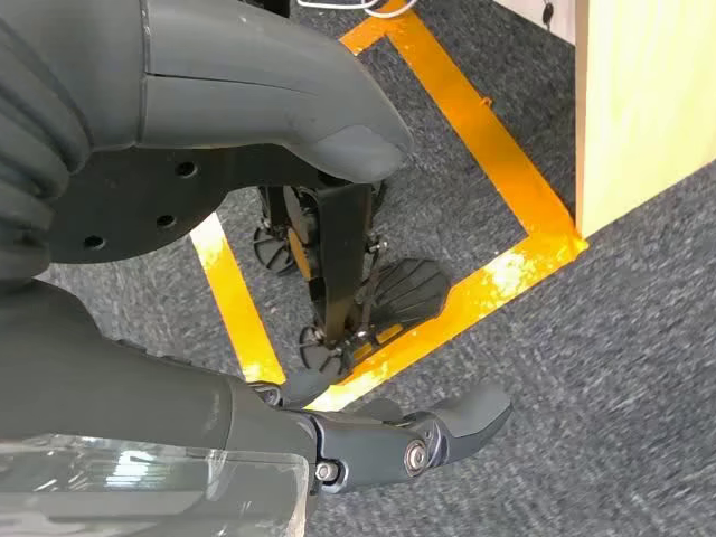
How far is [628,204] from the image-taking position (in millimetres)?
562

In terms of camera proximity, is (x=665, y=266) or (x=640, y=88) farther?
(x=665, y=266)

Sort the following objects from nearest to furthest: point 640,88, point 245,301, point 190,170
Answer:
1. point 190,170
2. point 640,88
3. point 245,301

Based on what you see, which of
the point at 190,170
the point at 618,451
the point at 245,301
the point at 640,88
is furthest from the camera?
the point at 245,301

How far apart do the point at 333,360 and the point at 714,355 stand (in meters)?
0.448

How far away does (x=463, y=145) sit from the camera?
70.5cm

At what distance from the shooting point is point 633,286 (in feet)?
1.825

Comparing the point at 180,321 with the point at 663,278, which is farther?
the point at 180,321

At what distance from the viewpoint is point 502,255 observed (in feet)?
2.074

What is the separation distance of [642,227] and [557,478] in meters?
0.315

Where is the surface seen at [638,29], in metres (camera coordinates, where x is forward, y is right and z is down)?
(0.301, 0.180, -0.153)

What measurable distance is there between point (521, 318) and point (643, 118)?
0.278m

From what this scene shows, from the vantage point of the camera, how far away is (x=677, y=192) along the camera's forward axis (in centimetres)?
56.8

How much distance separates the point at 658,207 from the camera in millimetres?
571

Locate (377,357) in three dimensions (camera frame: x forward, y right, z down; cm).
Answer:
(65.7, 2.7, 12.2)

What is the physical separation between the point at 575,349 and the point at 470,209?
0.233 meters

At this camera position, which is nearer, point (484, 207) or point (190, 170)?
point (190, 170)

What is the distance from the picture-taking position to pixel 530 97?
0.686m

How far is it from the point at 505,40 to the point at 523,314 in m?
0.430

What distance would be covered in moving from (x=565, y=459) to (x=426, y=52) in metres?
0.634

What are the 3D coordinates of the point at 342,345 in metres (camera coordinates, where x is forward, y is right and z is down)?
(0.633, -0.019, 0.101)

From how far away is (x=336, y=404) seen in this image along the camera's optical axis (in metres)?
0.663

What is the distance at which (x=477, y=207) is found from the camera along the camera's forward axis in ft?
2.189
